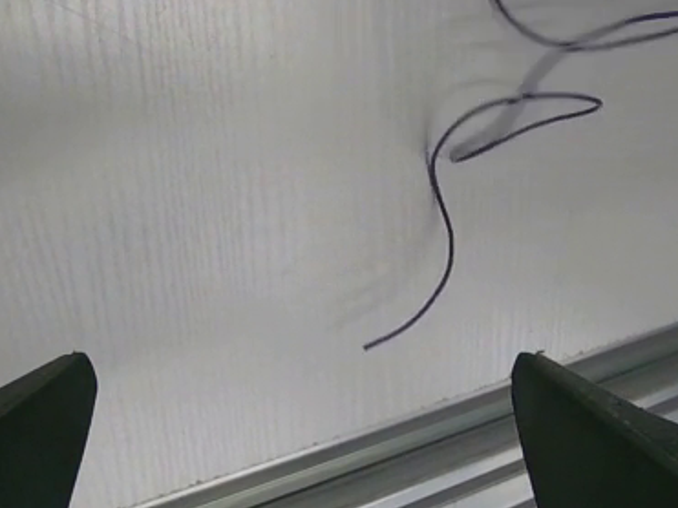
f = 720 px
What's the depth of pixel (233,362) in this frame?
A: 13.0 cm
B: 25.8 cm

B: 25.8 cm

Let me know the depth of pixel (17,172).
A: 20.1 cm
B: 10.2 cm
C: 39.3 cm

A: 20.1 cm

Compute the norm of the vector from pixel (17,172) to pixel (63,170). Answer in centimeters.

1.3 cm

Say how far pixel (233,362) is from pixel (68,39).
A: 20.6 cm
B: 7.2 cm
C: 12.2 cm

C: 12.2 cm

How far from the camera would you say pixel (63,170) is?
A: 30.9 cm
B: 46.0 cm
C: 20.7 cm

C: 20.7 cm

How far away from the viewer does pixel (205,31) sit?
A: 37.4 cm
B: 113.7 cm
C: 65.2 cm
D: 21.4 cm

D: 21.4 cm

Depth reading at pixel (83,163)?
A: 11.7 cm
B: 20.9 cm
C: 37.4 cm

B: 20.9 cm

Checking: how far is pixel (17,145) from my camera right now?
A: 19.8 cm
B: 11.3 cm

A: 19.8 cm

